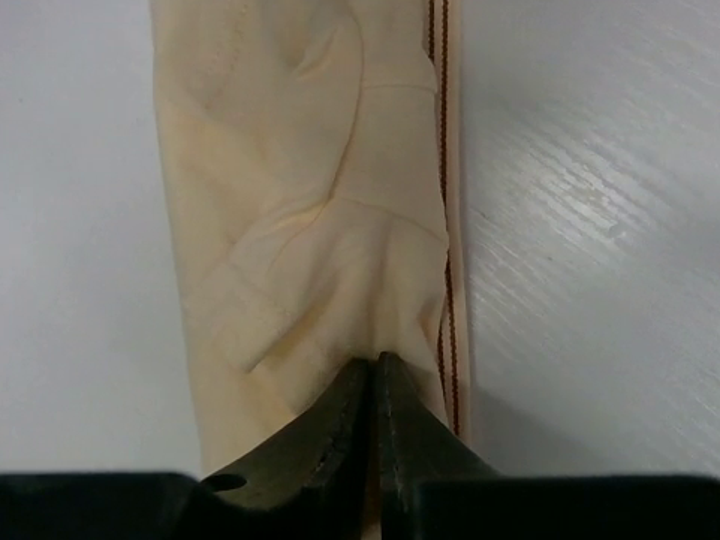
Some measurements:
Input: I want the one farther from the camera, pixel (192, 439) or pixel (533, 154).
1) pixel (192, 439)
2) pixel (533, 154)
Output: 1)
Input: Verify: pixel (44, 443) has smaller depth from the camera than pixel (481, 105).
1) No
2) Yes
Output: 1)
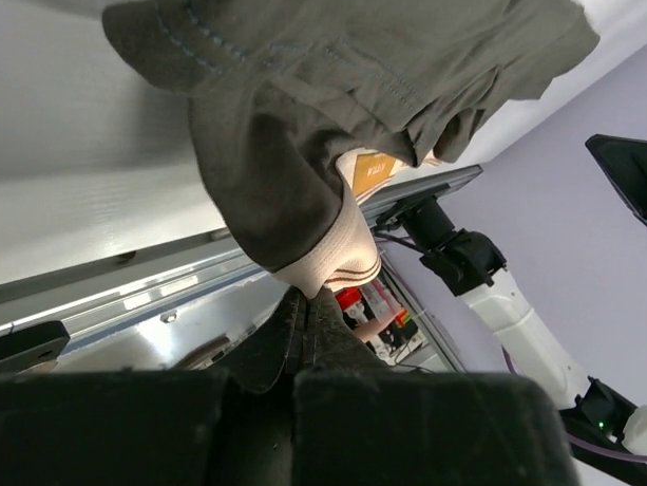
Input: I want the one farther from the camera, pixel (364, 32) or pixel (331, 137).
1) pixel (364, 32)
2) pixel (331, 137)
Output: 2)
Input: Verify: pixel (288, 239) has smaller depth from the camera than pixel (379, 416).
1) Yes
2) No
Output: 2)
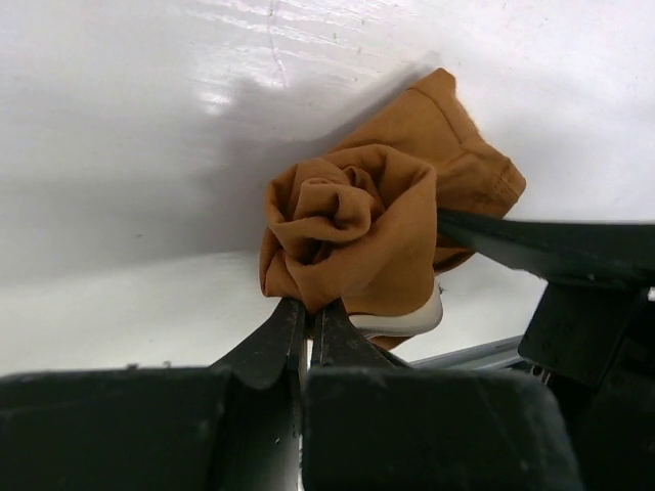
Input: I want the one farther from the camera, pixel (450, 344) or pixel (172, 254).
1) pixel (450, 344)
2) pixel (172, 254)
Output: 1)
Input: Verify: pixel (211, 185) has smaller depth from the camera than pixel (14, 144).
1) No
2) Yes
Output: 1)
